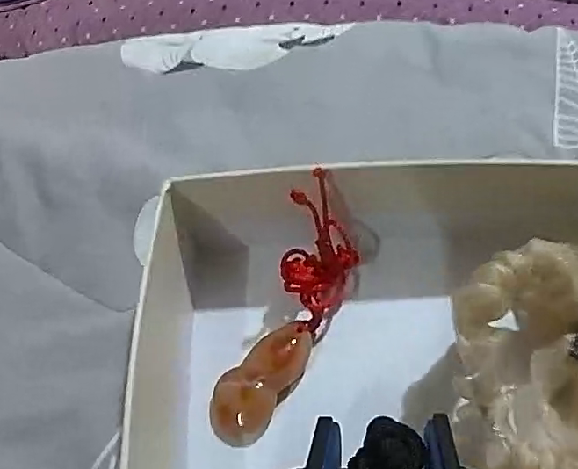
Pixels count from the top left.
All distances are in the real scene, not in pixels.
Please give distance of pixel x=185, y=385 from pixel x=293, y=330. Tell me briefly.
It's about 34 mm.
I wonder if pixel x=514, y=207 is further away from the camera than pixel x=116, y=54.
No.
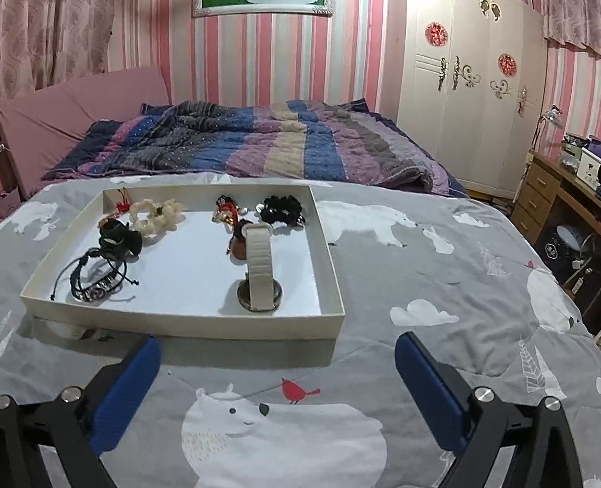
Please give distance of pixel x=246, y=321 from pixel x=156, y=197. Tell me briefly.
It's about 277 mm.
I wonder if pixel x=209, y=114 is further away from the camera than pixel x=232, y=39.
No.
